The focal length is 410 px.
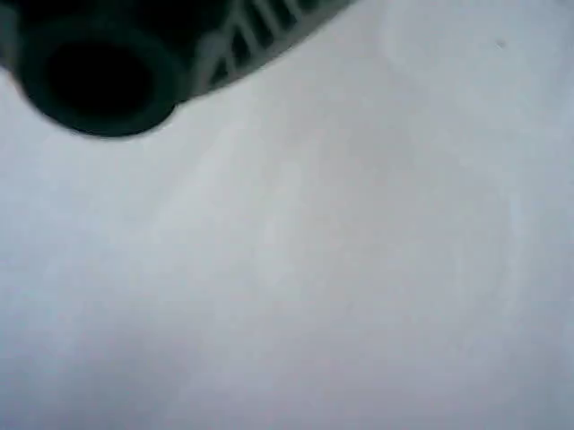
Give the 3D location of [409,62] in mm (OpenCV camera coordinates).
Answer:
(53, -61, 170)

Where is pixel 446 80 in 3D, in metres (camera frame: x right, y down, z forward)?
(0.069, -0.054, 0.172)

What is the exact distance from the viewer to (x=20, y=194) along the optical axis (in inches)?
7.99

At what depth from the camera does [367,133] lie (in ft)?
0.602

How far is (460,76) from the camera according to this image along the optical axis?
171 millimetres

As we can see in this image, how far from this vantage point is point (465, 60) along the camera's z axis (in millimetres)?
169

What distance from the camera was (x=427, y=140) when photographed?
0.184 meters

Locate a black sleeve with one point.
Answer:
(94, 81)

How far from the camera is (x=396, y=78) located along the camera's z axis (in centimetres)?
17.3

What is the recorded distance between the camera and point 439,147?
185 mm

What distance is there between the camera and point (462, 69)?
17.0 cm
